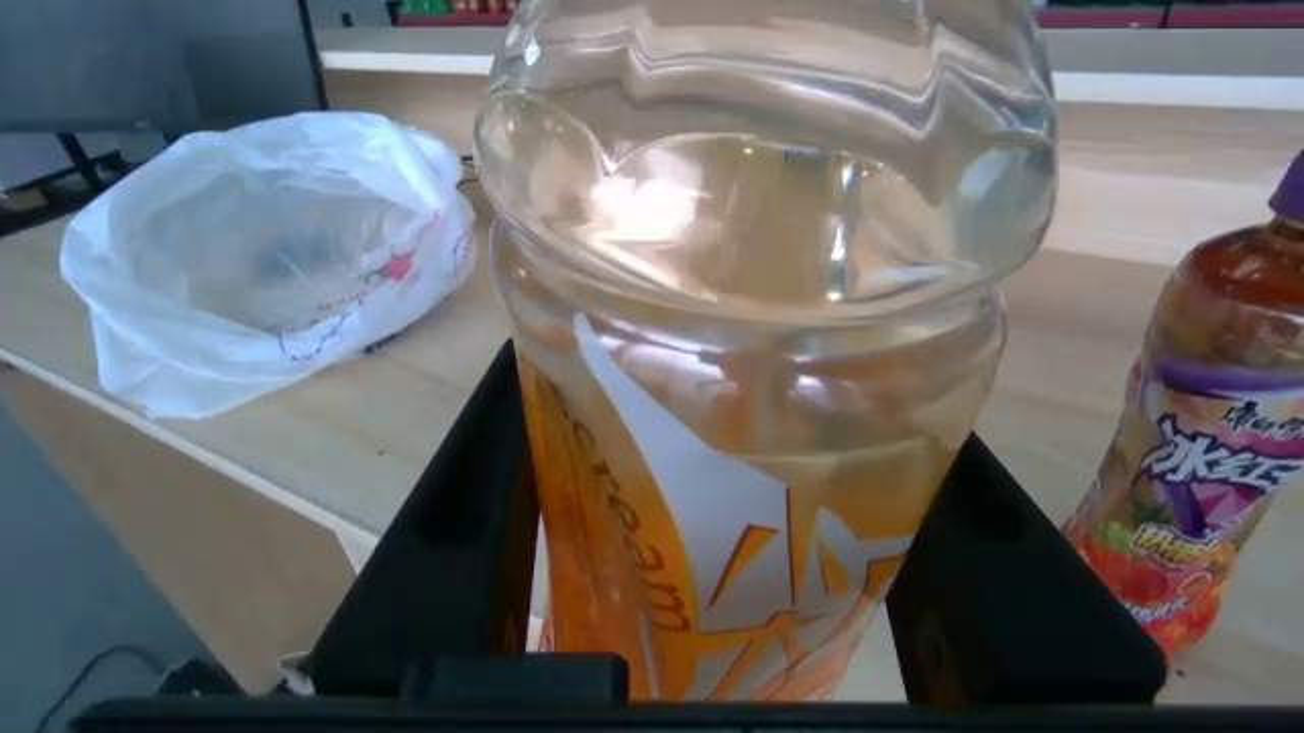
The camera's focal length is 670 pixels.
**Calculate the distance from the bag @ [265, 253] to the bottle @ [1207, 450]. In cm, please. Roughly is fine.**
About 74 centimeters

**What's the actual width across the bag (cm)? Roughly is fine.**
About 31 centimeters

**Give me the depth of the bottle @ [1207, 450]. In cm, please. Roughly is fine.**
About 22 centimeters

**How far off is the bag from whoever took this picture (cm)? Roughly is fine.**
About 67 centimeters

